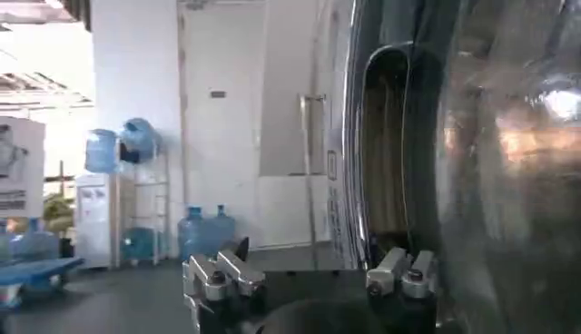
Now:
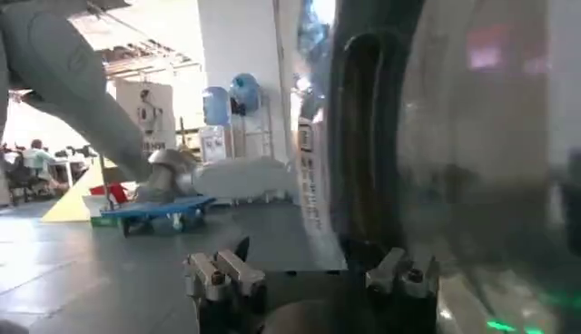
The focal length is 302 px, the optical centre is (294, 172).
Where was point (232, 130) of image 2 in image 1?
[119, 179]
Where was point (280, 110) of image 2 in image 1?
[179, 160]
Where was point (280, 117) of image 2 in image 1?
[179, 168]
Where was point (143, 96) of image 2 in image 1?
[1, 132]
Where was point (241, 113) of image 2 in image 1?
[132, 161]
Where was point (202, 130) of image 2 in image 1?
[77, 177]
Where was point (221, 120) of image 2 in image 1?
[105, 167]
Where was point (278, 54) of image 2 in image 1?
[181, 102]
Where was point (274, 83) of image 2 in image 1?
[174, 131]
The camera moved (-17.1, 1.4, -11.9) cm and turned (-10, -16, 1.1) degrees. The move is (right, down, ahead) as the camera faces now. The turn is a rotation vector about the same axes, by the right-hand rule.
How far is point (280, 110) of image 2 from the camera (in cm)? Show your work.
In image 1: (179, 160)
Lens distortion: small
Without the rotation = (179, 160) rotated by (10, 16, -1.1) degrees = (266, 110)
Parallax in x = 266 - 280 = -14 px
Pixels from centre = 266 - 294 = -28 px
Depth = (focal length · move right - pixels from centre · move ahead) / parallax = (302 · (-17.1) - (-28) · (-11.9)) / (-14) = (-5164.2 - 333.2) / (-14) = -5497.4 / (-14) = 392.7 cm
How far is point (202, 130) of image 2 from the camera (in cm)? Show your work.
In image 1: (77, 177)
Lens distortion: small
Without the rotation = (77, 177) rotated by (10, 16, -1.1) degrees = (184, 129)
Parallax in x = 184 - 202 = -18 px
Pixels from centre = 184 - 294 = -110 px
Depth = (focal length · move right - pixels from centre · move ahead) / parallax = (302 · (-17.1) - (-110) · (-11.9)) / (-18) = (-5164.2 - 1309) / (-18) = -6473.2 / (-18) = 359.6 cm
